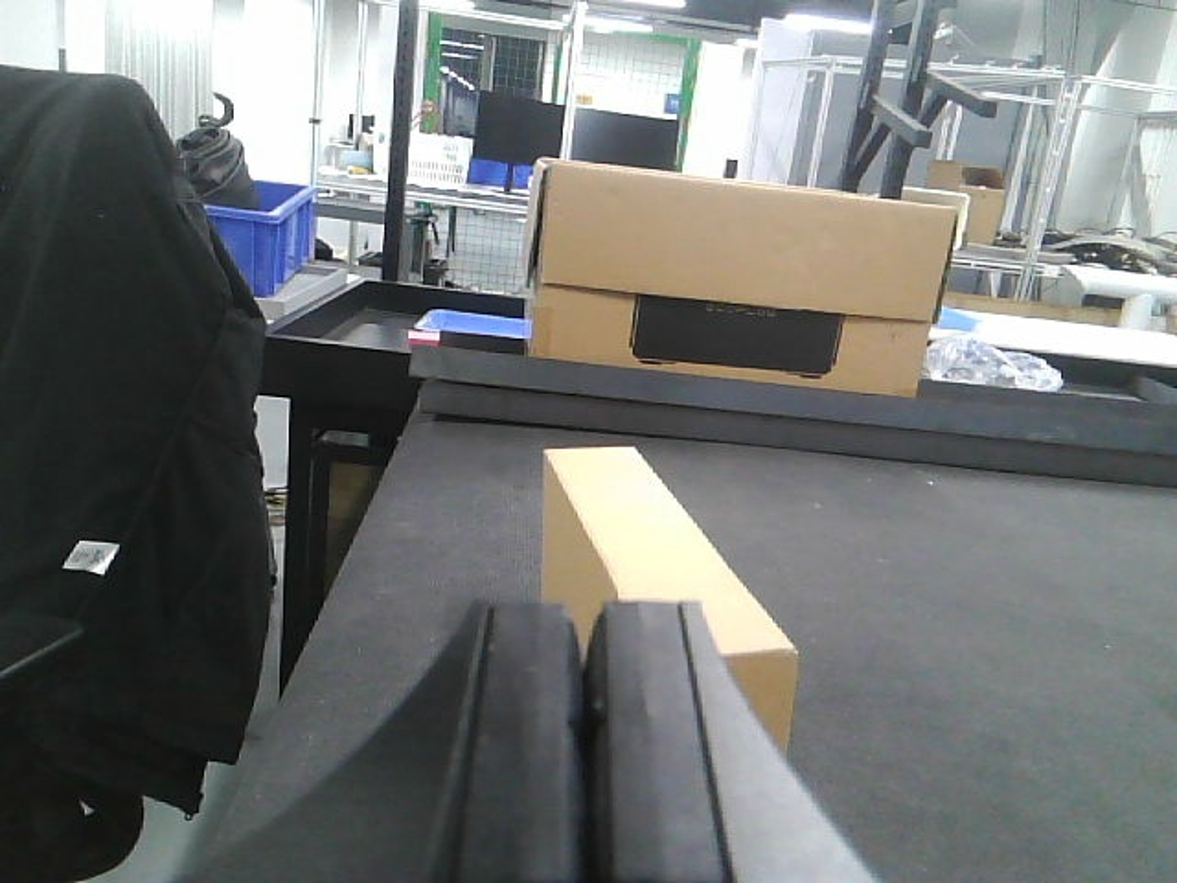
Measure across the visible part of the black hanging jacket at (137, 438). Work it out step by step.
Actual size ≈ 77.3 cm
Edge pixels: (137, 85), (137, 839)
Apparent size = 839 − 85 = 754 px
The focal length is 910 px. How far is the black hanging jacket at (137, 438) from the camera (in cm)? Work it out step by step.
Depth = focal length × actual size / apparent size = 910 × 77.3 / 754 = 93.3 cm
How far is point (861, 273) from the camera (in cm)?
103.3
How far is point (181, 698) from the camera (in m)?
0.890
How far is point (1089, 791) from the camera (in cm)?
49.9
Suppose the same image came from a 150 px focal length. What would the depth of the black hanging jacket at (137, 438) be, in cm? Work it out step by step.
Depth = focal length × actual size / apparent size = 150 × 77.3 / 754 = 15.4 cm
